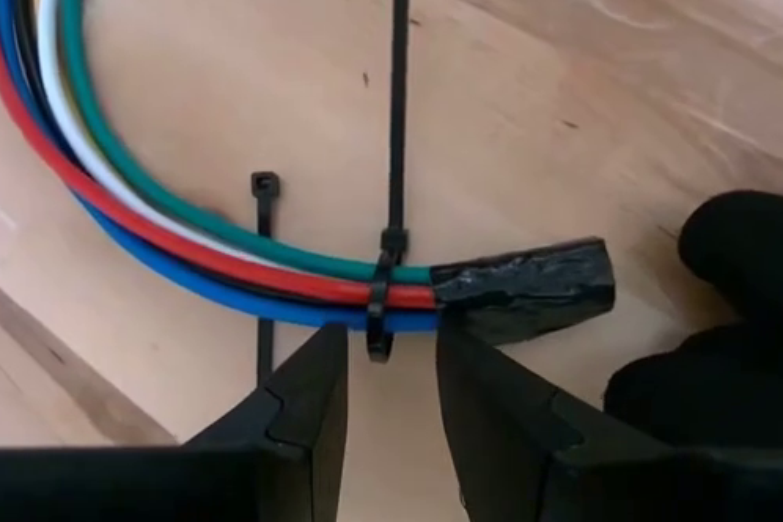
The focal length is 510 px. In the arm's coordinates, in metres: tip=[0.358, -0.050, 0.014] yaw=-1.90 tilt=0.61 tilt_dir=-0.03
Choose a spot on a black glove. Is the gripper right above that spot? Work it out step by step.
Black glove: at (760, 318)
Where the gripper would land: (408, 351)
Gap right in the picture ≈ 0.068 m
Gap up in the picture ≈ 0.005 m
Picture right, in the arm's axes = (cos(yaw), sin(yaw)) = (cos(-1.90), sin(-1.90)) = (-0.323, -0.946)
Picture up, in the arm's axes = (-sin(yaw), cos(yaw)) = (0.946, -0.323)
Move = gap right · picture right + gap up · picture up = 0.068 · (-0.323, -0.946) + 0.005 · (0.946, -0.323) = (-0.017, -0.066) m
Target = tip + move = (0.358, -0.050) + (-0.017, -0.066) = (0.341, -0.116) m
Distance to move = √((-0.017)² + (-0.066)²) = 0.068 m
Lined up (within 0.02 m)? 0.068 ≥ 0.02, so no
